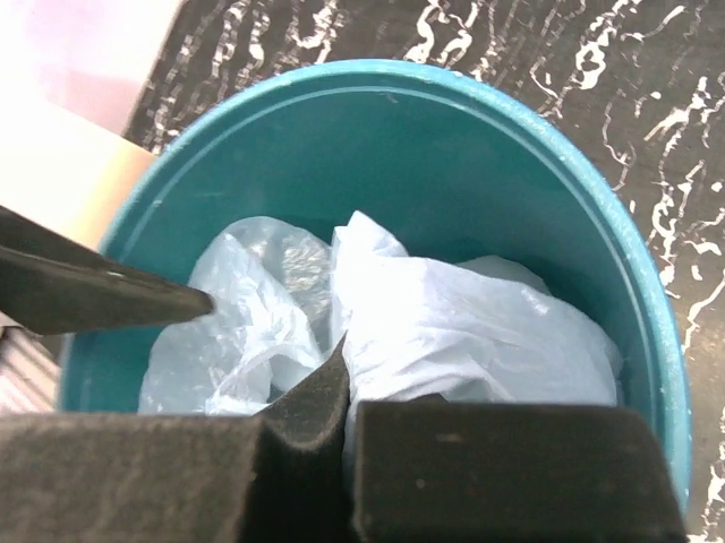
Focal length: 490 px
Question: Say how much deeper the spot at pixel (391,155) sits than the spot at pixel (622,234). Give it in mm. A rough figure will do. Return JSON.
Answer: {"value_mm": 95}

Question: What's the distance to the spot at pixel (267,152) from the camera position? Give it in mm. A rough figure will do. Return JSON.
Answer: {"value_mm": 230}

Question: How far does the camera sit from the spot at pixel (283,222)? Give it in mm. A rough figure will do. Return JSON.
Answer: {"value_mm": 259}

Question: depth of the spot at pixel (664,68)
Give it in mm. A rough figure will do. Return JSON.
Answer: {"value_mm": 386}

